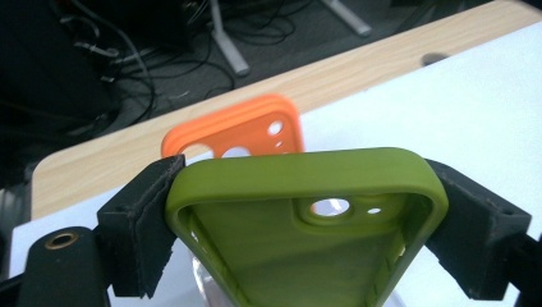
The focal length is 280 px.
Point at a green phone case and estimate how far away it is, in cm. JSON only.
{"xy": [285, 256], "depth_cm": 9.8}
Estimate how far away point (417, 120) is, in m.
0.32
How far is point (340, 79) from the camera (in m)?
0.40
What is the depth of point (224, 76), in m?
1.44
